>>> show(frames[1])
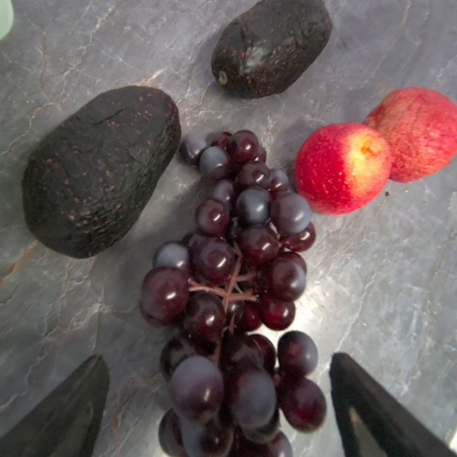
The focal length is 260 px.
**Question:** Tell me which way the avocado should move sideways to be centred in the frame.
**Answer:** right

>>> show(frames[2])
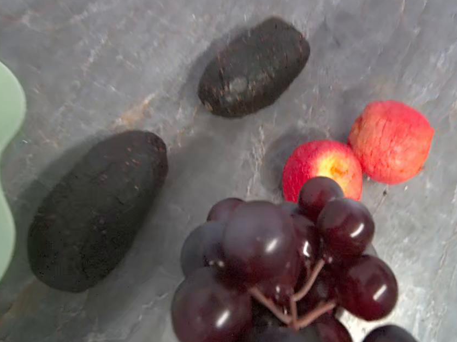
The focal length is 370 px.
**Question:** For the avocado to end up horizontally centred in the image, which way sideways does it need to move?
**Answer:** right

